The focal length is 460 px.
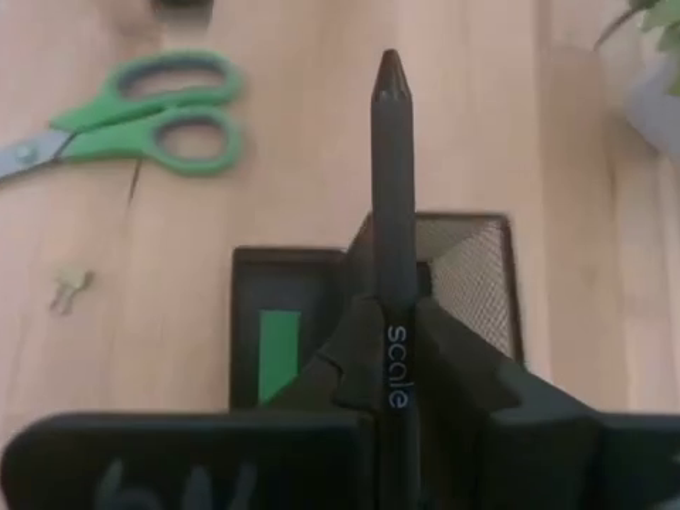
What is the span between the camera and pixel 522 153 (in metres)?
0.283

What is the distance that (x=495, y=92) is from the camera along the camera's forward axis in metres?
0.289

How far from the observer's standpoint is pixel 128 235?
24.0cm

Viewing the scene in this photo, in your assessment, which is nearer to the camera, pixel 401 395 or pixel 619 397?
pixel 401 395

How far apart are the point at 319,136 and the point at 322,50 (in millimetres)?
57

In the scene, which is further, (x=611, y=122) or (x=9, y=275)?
(x=611, y=122)

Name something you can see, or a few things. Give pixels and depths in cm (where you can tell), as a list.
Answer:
- organizer [463,284]
- black pen [390,213]: 10.0 cm

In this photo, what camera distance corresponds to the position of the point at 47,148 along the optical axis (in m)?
0.238

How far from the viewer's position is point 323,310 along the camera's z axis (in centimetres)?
24.2

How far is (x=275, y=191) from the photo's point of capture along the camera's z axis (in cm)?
25.6

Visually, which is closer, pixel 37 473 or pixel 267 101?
pixel 37 473

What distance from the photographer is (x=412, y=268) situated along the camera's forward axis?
10.0 centimetres

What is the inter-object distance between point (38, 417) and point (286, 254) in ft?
0.460

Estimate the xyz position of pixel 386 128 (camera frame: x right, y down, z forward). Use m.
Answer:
(0.010, -0.028, 0.101)

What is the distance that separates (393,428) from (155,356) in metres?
0.170

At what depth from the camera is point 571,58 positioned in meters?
0.302

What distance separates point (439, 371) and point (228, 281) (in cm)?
18.4

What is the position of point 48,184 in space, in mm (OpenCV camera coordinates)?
(-151, -36, 240)
